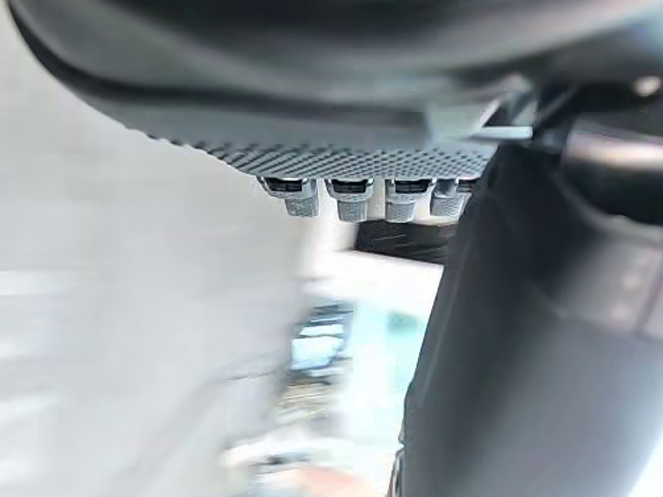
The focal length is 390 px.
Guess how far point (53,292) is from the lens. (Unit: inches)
~33.0 in
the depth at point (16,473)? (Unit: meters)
~0.824 m
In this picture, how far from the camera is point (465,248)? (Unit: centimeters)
~6.0 cm
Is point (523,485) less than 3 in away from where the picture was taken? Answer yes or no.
yes
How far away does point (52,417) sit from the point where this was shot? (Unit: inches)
~34.4 in
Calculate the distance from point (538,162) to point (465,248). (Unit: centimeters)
~1.7 cm
